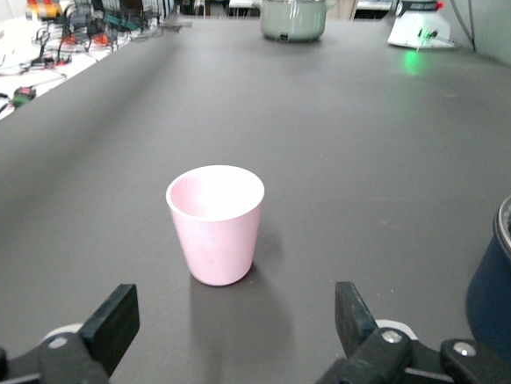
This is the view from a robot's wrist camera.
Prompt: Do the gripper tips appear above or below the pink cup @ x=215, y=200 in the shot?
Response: Below

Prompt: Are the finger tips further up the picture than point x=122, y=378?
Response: Yes

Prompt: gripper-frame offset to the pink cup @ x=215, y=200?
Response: Left by 3.0 cm; up by 2.9 cm; forward by 14.5 cm

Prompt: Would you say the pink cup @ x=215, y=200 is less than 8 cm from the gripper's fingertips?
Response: No

